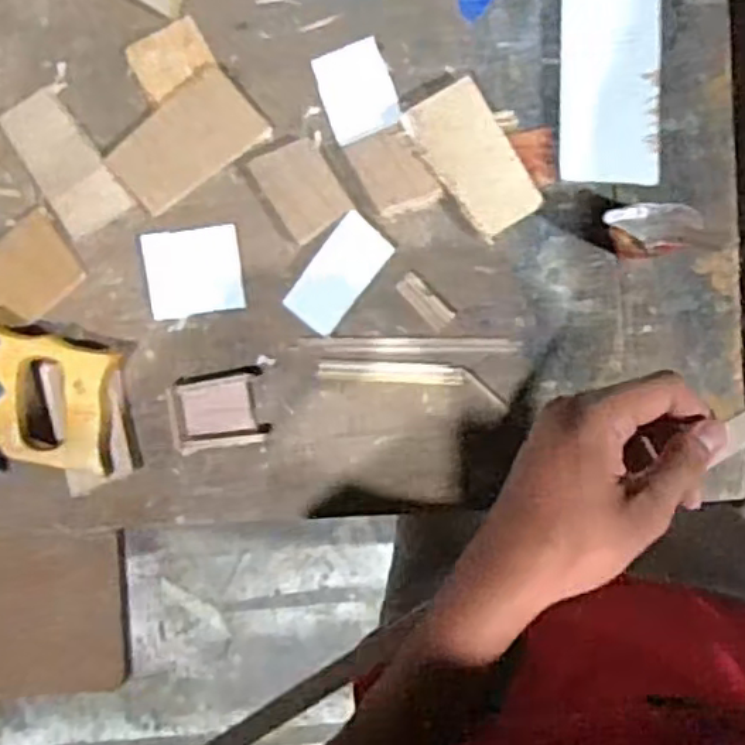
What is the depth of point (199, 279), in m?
0.66
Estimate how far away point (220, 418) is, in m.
0.65
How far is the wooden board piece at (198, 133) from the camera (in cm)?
65.4
